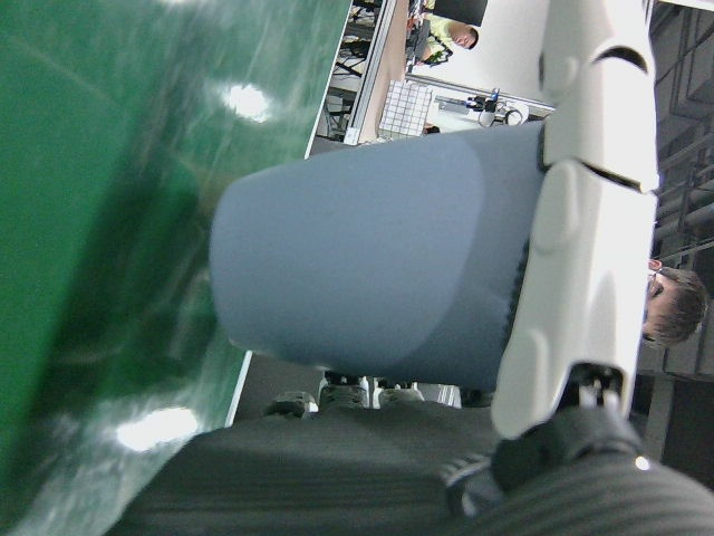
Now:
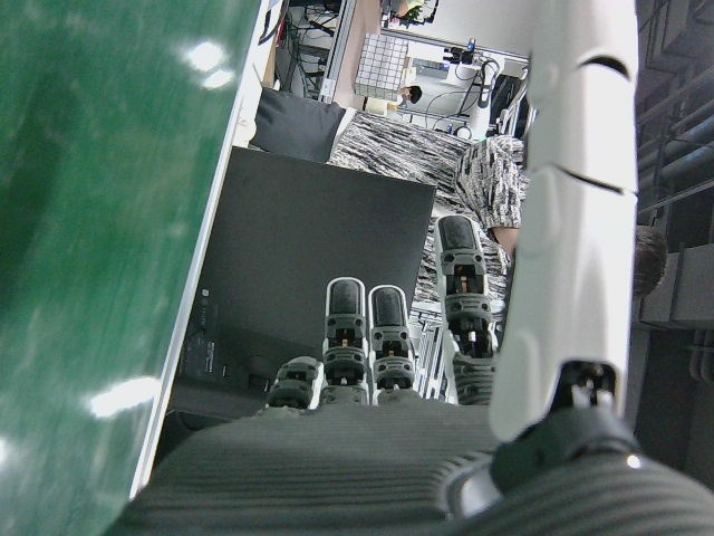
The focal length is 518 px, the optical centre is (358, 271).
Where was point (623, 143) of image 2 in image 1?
moved
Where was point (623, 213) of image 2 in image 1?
moved
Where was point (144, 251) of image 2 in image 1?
hidden
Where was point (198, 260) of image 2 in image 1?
hidden
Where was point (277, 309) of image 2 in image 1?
hidden
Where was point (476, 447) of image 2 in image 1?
on the gripper
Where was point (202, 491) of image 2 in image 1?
on the gripper
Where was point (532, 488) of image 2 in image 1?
on the gripper
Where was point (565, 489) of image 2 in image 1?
on the gripper
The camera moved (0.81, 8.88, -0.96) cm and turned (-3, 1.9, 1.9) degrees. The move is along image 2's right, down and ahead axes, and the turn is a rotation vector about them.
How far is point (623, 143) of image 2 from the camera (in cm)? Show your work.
In image 1: it moved, so can't triangulate
Depth: about 8.4 cm
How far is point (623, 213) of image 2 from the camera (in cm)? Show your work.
In image 1: it moved, so can't triangulate
Depth: about 8.3 cm
